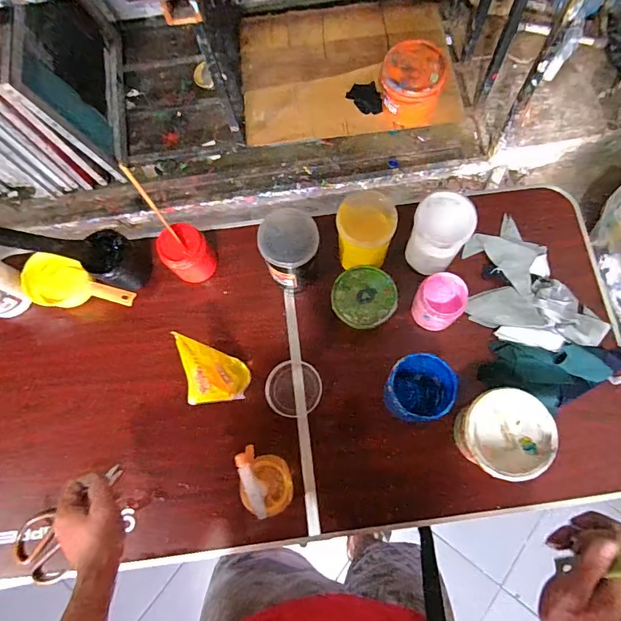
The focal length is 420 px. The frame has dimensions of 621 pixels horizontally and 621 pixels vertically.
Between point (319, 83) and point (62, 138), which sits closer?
point (62, 138)

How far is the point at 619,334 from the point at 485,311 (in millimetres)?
244

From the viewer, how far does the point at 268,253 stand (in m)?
0.69

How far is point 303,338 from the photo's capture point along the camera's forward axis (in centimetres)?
80.5

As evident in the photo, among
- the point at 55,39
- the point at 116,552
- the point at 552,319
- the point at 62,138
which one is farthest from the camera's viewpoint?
the point at 55,39

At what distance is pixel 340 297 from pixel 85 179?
1.27 meters

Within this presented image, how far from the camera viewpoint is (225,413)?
0.79 metres

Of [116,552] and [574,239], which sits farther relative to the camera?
[574,239]

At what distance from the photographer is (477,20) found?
148.0 cm

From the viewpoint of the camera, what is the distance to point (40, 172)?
1.53 m

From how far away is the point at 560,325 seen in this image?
717mm

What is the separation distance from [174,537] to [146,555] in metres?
0.05

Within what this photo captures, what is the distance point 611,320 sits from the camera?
75.1 cm

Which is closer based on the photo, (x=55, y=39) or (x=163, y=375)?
(x=163, y=375)

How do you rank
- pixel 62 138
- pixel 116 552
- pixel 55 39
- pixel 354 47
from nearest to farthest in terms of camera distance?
pixel 116 552 → pixel 62 138 → pixel 55 39 → pixel 354 47

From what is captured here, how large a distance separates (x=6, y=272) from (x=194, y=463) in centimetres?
49.0

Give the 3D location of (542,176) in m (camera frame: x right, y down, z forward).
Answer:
(0.927, -0.533, 1.624)

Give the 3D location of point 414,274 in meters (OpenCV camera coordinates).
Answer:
(0.208, -0.072, 0.824)

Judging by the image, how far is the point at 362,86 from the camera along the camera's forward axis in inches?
63.48

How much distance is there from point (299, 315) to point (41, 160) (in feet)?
3.97

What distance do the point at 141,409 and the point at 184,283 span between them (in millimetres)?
247

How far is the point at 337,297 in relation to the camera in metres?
0.75

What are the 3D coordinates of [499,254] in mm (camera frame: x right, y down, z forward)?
(361, -107, 781)
